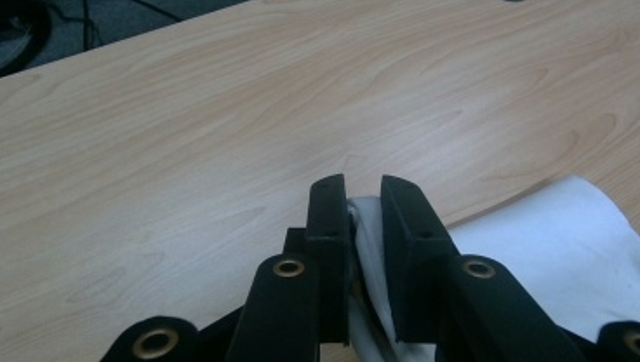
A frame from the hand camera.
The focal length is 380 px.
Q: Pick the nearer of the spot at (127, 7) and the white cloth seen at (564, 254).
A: the white cloth seen at (564, 254)
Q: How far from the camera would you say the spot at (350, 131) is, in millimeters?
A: 294 millimeters
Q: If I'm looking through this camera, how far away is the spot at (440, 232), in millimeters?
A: 76 millimeters
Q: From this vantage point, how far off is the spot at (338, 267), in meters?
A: 0.079 meters
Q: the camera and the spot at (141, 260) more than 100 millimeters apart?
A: yes
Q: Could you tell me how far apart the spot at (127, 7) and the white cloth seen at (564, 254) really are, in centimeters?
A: 150.0 centimeters
